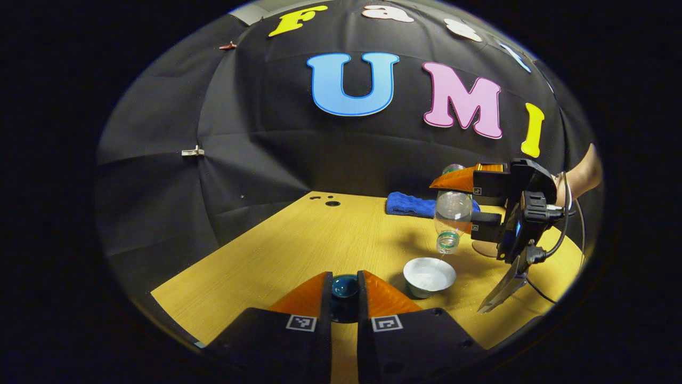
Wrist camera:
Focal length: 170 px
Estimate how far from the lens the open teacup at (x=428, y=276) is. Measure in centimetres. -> 20.8
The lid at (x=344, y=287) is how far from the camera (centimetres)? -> 11.8
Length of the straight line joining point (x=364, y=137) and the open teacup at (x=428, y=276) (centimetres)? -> 53.3
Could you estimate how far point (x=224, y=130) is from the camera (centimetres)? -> 54.9
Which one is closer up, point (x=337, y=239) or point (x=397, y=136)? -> point (x=337, y=239)
